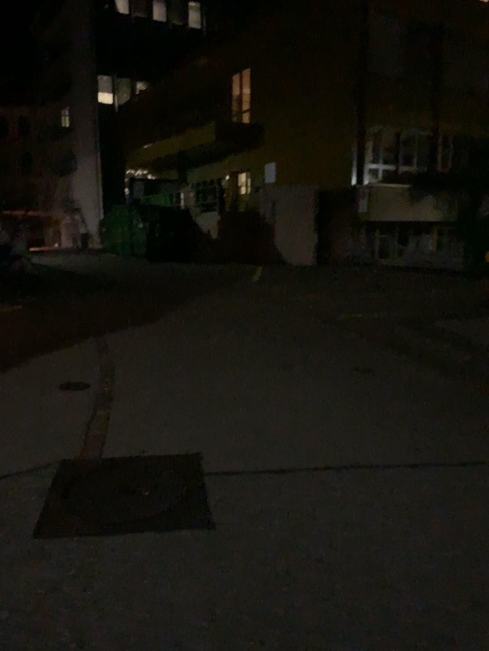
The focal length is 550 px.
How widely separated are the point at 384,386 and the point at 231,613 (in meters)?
3.03

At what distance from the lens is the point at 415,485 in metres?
3.11

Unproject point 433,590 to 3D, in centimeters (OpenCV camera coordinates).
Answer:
(77, 110, 221)

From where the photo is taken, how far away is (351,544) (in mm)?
2514

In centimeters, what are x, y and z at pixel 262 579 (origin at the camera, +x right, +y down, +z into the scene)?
(8, 108, 225)

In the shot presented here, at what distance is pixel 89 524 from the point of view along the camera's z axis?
2.61 metres

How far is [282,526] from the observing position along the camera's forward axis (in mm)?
2648

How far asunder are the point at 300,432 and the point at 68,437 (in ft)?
5.21

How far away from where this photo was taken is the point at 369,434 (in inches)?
151

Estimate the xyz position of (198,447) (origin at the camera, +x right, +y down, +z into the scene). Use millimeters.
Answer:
(-292, 845, 3559)

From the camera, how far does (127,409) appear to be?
13.6 feet

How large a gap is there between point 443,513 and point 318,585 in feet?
3.07

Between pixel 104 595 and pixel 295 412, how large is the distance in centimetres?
231

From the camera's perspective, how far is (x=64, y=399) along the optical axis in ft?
14.1

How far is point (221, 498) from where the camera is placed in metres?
2.90

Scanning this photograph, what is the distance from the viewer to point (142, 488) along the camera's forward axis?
2977 mm
